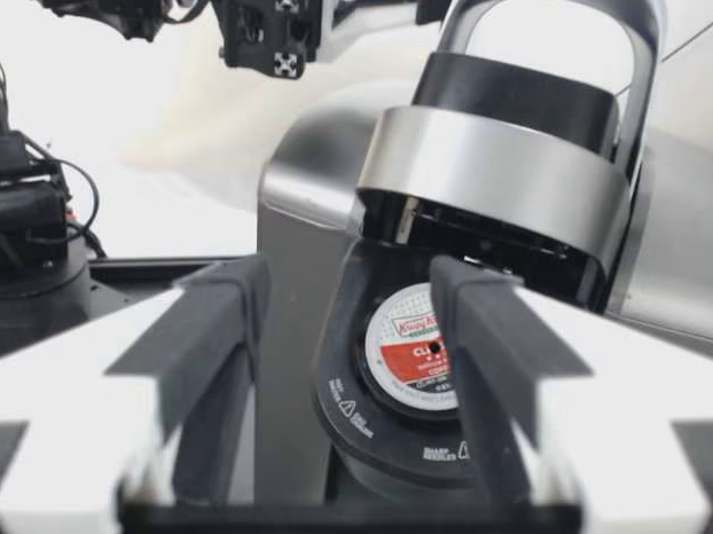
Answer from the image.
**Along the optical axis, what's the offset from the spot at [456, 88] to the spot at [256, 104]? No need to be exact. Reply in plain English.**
The distance from the camera to the spot at [256, 104] exceeds that to the spot at [456, 88] by 632 millimeters.

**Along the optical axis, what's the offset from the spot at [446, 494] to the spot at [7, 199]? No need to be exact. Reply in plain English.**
The distance from the camera to the spot at [7, 199] exceeds that to the spot at [446, 494] by 284 millimeters.

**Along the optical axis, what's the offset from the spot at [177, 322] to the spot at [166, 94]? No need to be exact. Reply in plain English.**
The distance from the camera to the spot at [166, 94] exceeds that to the spot at [177, 322] by 841 millimeters.

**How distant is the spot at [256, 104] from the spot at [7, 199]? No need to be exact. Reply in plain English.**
A straight line from the spot at [7, 199] to the spot at [256, 104] would be 399 millimeters long.

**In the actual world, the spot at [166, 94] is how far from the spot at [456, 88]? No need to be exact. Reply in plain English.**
Taking depth into account, the spot at [166, 94] and the spot at [456, 88] are 739 millimeters apart.

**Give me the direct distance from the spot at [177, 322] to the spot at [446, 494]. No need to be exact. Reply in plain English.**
In the real scene, the spot at [177, 322] and the spot at [446, 494] are separated by 203 millimeters, point to point.

